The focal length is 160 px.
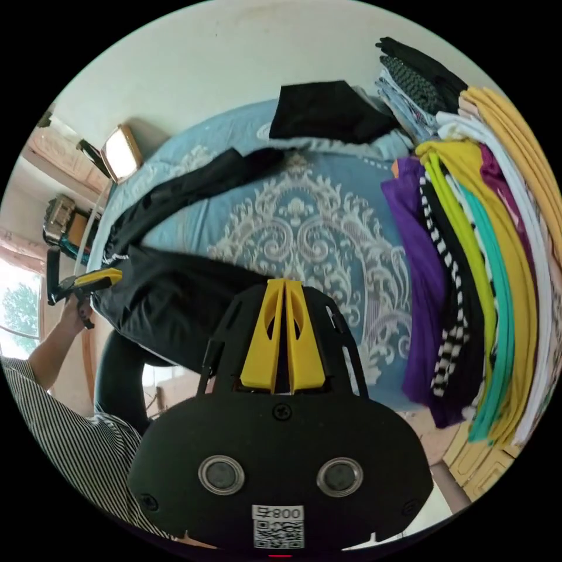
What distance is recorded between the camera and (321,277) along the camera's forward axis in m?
0.237

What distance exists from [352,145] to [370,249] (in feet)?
0.797

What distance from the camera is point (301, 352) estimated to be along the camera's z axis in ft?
0.233

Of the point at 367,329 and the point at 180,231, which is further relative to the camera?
the point at 180,231

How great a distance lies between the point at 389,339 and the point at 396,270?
0.333 feet

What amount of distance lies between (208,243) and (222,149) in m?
0.334

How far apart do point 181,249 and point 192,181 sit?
0.562 ft

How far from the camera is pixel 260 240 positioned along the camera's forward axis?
0.896 feet

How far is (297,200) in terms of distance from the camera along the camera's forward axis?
27.0 centimetres

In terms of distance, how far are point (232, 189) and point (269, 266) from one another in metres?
0.209

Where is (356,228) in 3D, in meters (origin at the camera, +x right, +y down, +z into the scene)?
(0.117, -0.093, 0.237)

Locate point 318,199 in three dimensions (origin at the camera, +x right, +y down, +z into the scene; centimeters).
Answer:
(6.2, -15.2, 26.0)

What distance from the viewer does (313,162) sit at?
0.280 metres

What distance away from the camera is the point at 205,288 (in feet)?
0.900

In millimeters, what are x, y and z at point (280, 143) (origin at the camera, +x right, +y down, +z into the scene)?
(-6, -309, 277)

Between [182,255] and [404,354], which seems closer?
[404,354]

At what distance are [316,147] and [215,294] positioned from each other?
360mm

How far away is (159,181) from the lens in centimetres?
44.6

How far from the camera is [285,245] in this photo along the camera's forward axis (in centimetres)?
26.0

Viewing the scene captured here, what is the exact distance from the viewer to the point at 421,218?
170 millimetres

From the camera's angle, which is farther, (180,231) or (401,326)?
(180,231)
